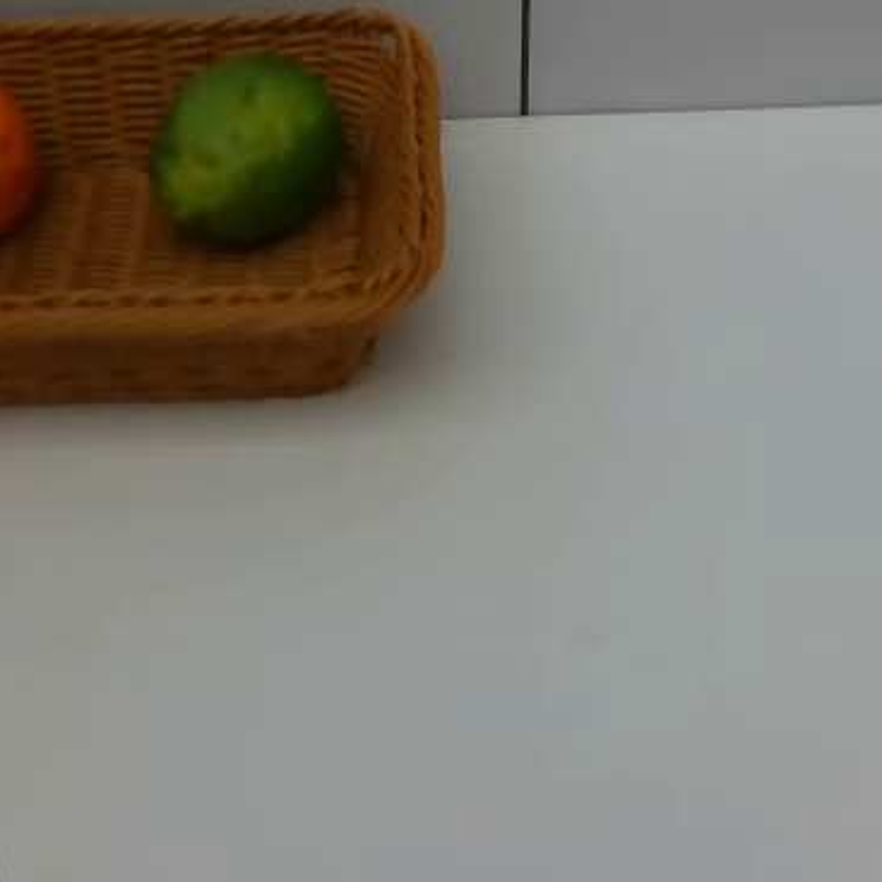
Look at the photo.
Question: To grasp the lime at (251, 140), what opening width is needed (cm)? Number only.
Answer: 6.9

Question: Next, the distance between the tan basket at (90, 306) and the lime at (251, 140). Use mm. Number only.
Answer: 110

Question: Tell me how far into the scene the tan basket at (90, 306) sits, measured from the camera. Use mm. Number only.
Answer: 491

